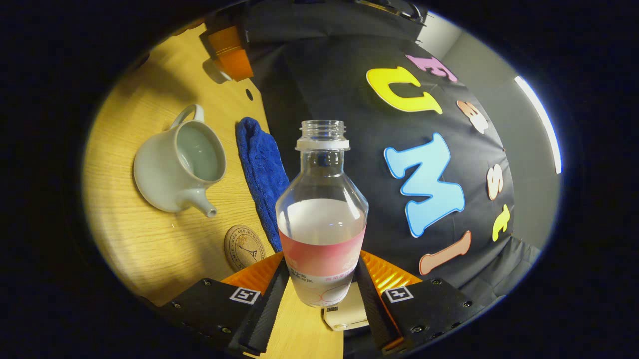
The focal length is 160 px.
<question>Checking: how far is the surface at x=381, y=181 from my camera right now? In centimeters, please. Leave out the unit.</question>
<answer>50.0</answer>
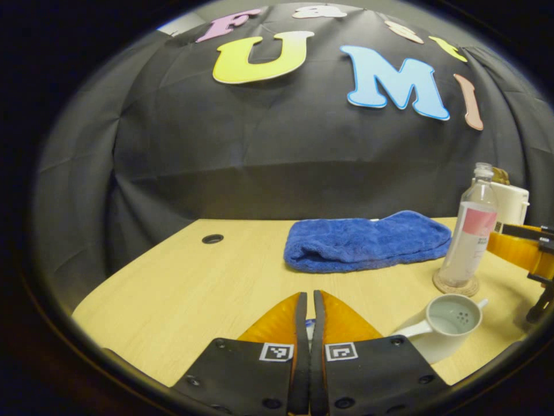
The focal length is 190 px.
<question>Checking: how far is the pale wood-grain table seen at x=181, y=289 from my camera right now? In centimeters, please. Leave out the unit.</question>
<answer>24.8</answer>
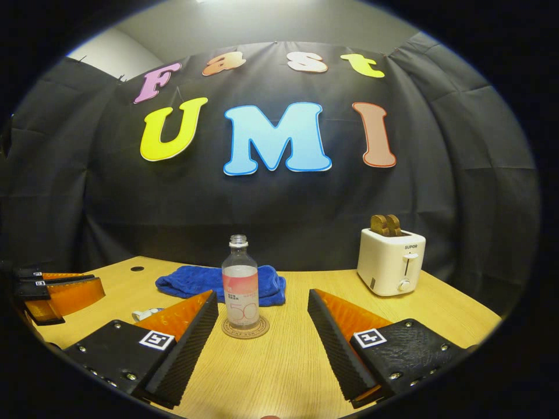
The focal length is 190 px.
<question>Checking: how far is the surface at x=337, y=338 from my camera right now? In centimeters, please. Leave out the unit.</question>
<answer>7.4</answer>
